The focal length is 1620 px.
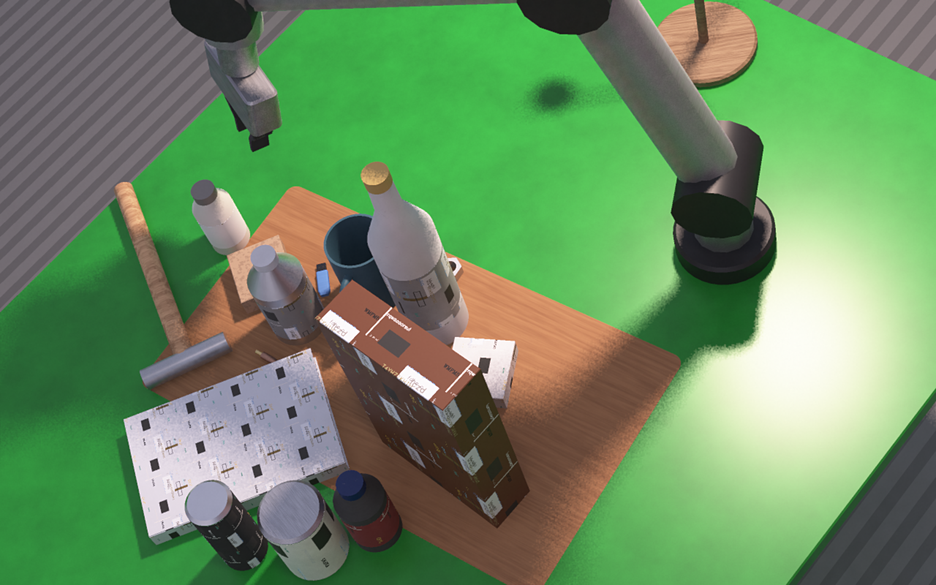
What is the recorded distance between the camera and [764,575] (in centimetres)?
168.7

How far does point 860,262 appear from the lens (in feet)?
6.098

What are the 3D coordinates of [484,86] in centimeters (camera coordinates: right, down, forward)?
(2.1, -26.7, 210.7)

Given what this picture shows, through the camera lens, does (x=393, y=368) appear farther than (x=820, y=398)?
No

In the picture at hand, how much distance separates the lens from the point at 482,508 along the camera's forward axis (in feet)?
5.733

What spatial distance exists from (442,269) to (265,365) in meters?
0.263

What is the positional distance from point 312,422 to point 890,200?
0.720 m

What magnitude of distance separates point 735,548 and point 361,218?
0.578 m

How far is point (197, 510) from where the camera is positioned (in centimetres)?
170.9

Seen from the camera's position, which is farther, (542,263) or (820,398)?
(542,263)

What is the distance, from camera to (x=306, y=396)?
188.7cm

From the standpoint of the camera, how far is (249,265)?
199.8 centimetres

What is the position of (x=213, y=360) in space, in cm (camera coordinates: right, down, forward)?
(-30.8, 8.3, 196.7)

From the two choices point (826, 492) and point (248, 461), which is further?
point (248, 461)

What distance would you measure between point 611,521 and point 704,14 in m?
0.660

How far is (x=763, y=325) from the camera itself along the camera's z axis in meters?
1.841

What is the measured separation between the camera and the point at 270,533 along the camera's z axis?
1705 millimetres

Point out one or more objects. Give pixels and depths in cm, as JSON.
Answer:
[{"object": "book", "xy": [235, 441], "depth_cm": 187.5}, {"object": "box", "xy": [425, 402], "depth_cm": 156.5}]
